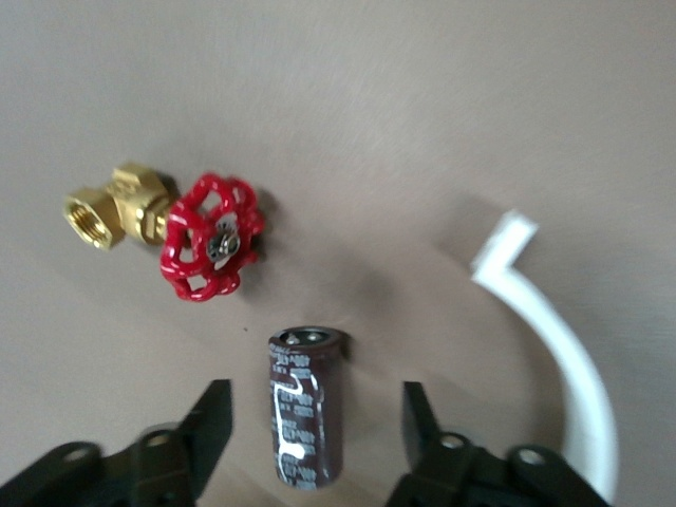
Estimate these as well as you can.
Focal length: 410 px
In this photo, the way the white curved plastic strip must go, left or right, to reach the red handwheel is left.
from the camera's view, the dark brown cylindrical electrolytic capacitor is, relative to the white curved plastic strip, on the left.
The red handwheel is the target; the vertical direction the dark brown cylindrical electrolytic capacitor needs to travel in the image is up.
